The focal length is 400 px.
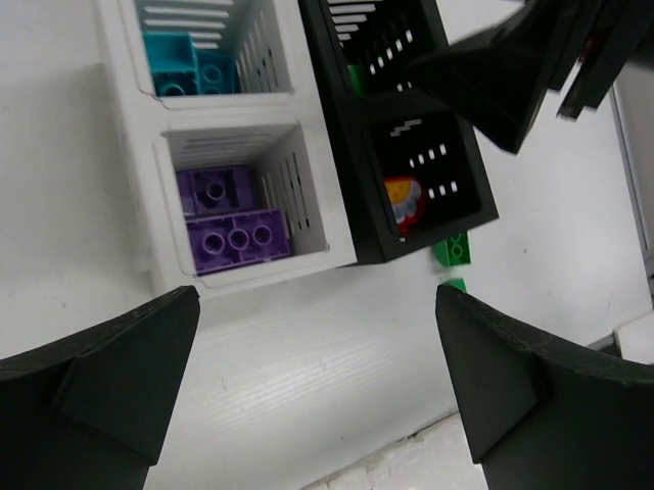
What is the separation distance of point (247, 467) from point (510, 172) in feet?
1.396

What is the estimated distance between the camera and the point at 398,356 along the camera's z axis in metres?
0.393

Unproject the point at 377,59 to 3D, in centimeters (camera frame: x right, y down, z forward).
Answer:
(3.9, -15.7, 32.8)

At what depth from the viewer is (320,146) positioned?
0.230 meters

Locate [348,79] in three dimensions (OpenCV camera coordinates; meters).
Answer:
(0.012, -0.104, 0.242)

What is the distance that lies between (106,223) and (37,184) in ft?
0.166

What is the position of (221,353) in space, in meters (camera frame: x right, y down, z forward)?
(-0.088, 0.083, 0.321)

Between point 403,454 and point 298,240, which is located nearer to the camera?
point 298,240

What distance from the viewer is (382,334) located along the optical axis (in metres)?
0.387

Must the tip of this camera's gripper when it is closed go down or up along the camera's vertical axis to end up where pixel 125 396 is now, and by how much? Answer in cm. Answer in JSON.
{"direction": "down", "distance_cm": 2.0}

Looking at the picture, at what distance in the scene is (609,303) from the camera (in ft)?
1.793

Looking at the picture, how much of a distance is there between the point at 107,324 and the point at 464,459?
416 mm

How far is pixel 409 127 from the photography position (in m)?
0.316

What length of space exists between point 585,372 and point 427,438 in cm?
37.3

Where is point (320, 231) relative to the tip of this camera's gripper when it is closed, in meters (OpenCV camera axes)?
(0.000, -0.027, 0.082)

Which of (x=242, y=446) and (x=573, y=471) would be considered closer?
(x=573, y=471)

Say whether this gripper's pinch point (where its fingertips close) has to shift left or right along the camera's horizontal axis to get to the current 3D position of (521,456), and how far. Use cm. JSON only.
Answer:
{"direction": "right", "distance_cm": 4.7}

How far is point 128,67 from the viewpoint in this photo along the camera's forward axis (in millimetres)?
188

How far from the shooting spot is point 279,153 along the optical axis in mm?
262

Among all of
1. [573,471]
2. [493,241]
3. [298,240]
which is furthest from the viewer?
[493,241]

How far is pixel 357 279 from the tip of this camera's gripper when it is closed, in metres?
0.233

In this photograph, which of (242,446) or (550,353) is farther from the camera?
(242,446)

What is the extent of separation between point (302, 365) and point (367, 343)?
0.067m

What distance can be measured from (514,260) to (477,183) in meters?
0.232

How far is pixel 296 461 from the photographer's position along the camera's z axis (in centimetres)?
34.1

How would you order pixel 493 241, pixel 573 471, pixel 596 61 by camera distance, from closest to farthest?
pixel 573 471 → pixel 596 61 → pixel 493 241

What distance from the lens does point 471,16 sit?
0.476m
